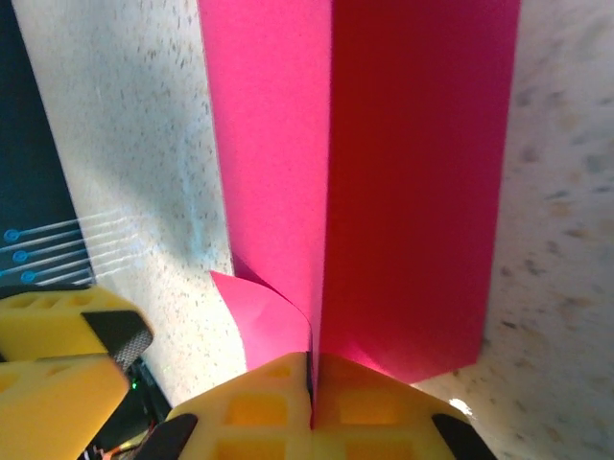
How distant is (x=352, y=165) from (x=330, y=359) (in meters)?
0.044

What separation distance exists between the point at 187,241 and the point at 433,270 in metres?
0.148

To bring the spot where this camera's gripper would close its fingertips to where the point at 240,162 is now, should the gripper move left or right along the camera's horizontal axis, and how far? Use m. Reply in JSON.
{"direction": "left", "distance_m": 0.024}

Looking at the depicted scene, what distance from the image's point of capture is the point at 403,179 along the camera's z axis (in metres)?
0.068

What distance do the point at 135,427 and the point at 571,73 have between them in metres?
0.473

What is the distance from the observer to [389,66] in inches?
2.48

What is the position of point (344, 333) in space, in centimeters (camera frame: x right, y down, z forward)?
(0.8, 2.3, 8.7)

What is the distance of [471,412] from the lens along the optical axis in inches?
3.14

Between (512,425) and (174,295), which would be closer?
(512,425)

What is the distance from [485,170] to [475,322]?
0.096 feet

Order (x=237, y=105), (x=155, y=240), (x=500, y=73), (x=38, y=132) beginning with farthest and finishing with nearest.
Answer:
1. (x=38, y=132)
2. (x=155, y=240)
3. (x=237, y=105)
4. (x=500, y=73)

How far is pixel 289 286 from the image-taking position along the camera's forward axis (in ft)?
0.393

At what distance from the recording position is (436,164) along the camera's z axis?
65 mm

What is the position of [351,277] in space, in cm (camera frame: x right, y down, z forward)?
(0.9, 0.9, 8.1)

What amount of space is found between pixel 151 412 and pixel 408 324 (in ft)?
1.388

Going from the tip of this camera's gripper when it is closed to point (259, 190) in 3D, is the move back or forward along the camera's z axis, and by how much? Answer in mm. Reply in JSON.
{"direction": "forward", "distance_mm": 24}

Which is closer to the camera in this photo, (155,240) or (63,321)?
(63,321)

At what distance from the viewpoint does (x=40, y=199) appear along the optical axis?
565mm

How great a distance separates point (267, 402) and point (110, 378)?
0.232ft

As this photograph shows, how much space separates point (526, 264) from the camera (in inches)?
2.43

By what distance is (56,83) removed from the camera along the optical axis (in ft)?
1.246

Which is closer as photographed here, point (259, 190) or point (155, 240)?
point (259, 190)

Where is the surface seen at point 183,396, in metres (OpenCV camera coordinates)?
(-0.106, 0.139, 0.318)

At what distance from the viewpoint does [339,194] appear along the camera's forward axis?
7.5cm

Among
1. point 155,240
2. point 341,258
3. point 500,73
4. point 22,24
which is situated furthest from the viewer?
point 22,24

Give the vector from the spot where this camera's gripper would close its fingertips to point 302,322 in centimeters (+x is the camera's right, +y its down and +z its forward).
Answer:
(-0.3, -0.6, 2.7)

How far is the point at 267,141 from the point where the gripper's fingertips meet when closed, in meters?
0.063
